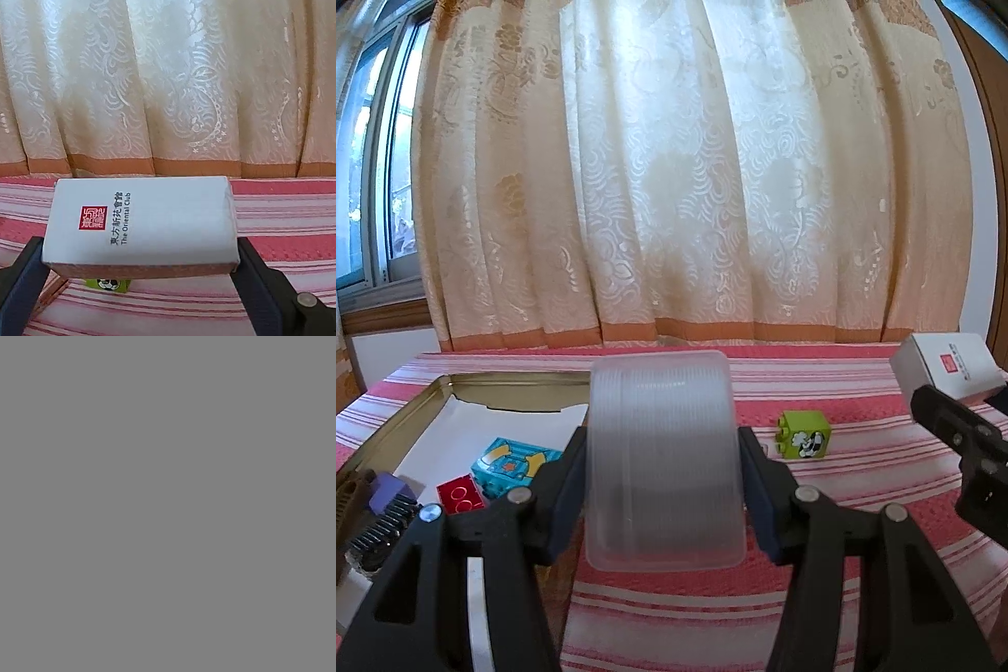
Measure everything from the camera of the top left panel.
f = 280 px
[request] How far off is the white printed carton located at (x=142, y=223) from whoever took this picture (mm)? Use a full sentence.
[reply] The camera is separated from the white printed carton located at (x=142, y=223) by 108 mm.
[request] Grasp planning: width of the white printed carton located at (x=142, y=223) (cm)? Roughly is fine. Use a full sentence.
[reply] To fit around the white printed carton located at (x=142, y=223), the fingers should spread 4 cm.
